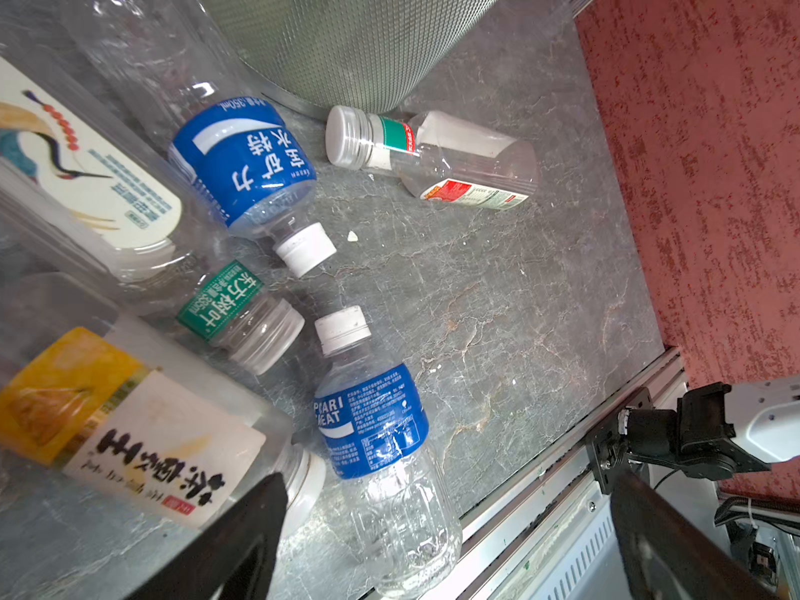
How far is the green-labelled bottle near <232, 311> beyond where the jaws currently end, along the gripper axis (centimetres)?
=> 8.9 cm
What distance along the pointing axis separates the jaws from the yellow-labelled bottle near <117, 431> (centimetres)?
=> 3.4 cm
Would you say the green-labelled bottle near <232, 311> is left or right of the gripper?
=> left
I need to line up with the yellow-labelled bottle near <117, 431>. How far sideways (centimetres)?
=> left 12.6 cm
